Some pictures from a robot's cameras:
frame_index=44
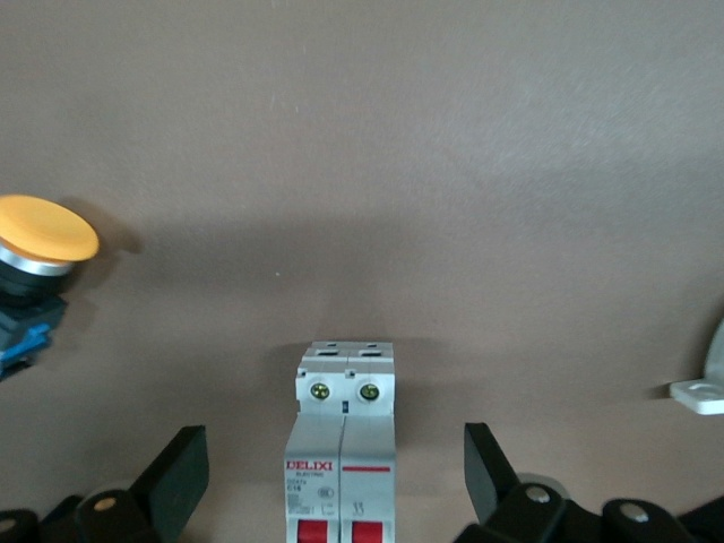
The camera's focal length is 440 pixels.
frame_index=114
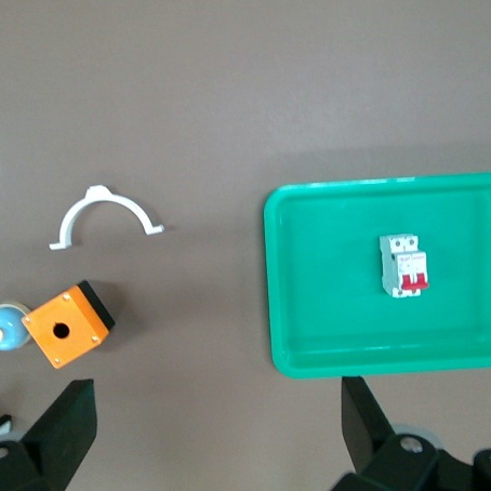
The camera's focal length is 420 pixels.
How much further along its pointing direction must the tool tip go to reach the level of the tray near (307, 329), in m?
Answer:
approximately 0.411 m
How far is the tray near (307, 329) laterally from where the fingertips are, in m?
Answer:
right by 0.101 m
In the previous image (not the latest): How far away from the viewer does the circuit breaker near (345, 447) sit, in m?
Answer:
approximately 0.143 m
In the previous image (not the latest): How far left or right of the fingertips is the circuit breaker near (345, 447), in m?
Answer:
right by 0.004 m
